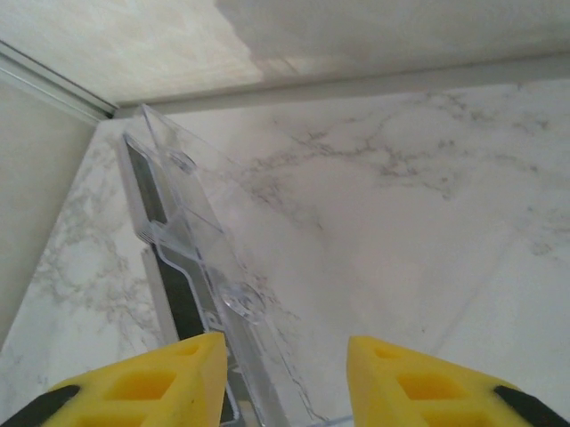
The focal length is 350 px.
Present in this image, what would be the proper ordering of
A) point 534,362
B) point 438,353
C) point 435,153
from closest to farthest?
point 534,362 < point 438,353 < point 435,153

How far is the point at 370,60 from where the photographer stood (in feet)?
0.766

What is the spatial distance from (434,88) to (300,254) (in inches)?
5.18

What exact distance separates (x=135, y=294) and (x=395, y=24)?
0.992 ft

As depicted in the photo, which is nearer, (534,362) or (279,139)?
(534,362)

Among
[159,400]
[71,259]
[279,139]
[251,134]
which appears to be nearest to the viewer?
[159,400]

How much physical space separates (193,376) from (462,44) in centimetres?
21.5

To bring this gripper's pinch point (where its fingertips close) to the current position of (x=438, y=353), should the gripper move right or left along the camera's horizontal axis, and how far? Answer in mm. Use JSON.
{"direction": "right", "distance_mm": 72}

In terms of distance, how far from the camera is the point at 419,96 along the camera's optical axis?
0.213 meters

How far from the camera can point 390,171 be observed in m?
0.209

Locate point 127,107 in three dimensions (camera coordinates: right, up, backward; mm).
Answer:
(-224, 156, -498)

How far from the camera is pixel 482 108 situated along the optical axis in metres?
0.187

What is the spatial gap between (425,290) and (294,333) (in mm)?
82

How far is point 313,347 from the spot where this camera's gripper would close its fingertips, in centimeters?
11.8

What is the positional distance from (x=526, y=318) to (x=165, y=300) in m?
0.152

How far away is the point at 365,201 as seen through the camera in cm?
21.2

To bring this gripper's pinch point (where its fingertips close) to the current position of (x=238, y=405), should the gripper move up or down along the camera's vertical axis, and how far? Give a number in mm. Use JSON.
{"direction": "down", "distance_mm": 33}

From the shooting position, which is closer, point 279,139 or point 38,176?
point 279,139

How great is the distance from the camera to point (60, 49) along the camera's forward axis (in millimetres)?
393

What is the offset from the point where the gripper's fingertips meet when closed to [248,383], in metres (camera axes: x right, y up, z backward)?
(-0.015, -0.029, -0.043)

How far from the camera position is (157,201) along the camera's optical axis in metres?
0.185

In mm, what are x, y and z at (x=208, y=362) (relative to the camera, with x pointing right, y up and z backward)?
(-16, -32, -76)

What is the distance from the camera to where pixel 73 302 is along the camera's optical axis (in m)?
0.398

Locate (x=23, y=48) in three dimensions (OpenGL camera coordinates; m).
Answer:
(-0.323, 0.208, -0.430)

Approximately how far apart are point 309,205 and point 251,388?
129 millimetres

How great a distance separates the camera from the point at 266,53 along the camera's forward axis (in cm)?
26.5
